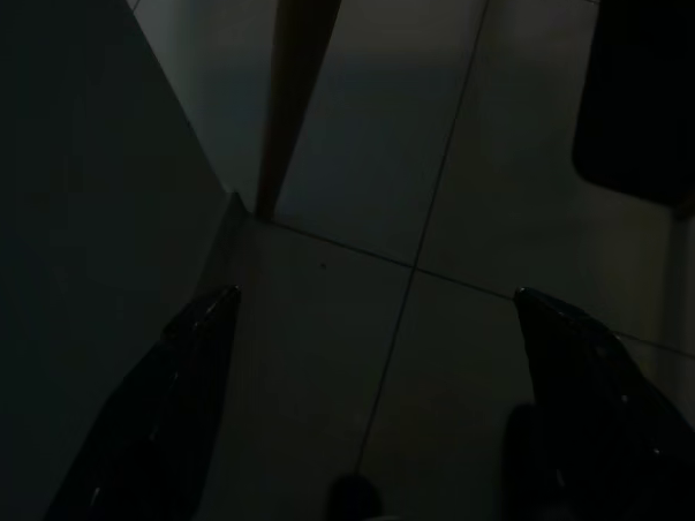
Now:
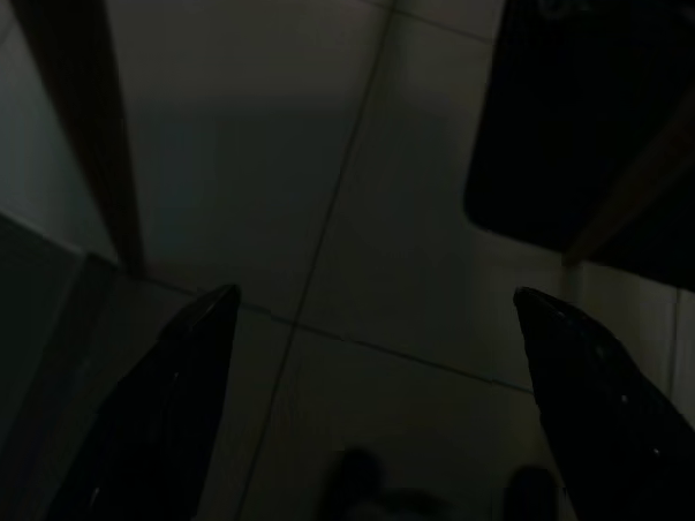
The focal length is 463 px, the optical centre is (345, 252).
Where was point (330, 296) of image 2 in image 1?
[446, 243]
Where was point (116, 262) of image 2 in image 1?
[247, 205]
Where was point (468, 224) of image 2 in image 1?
[576, 178]
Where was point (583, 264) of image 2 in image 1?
[693, 219]
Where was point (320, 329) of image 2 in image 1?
[438, 273]
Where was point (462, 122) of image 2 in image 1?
[567, 81]
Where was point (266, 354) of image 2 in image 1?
[388, 295]
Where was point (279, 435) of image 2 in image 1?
[402, 371]
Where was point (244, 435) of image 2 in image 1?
[370, 370]
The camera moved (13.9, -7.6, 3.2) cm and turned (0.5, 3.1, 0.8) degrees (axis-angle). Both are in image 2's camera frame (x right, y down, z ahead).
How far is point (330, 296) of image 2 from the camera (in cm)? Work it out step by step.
Match in image 1: (446, 243)
Lens distortion: small
Without the rotation = (446, 243) rotated by (-0.5, -3.1, -0.8) degrees = (420, 246)
Disparity in x = 420 - 330 = 90 px
Pixels from centre = 420 - 345 = 75 px
Depth = (focal length · move right - pixels from centre · move ahead) / disparity = (463 · 13.9 - 75 · 3.2) / 90 = (6435.7 - 240) / 90 = 6195.7 / 90 = 68.8 cm
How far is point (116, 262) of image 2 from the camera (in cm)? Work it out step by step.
Match in image 1: (247, 205)
Lens distortion: small
Without the rotation = (247, 205) rotated by (-0.5, -3.1, -0.8) degrees = (220, 210)
Disparity in x = 220 - 116 = 104 px
Pixels from centre = 220 - 345 = -125 px
Depth = (focal length · move right - pixels from centre · move ahead) / disparity = (463 · 13.9 - (-125) · 3.2) / 104 = (6435.7 - (-400)) / 104 = 6835.7 / 104 = 65.7 cm
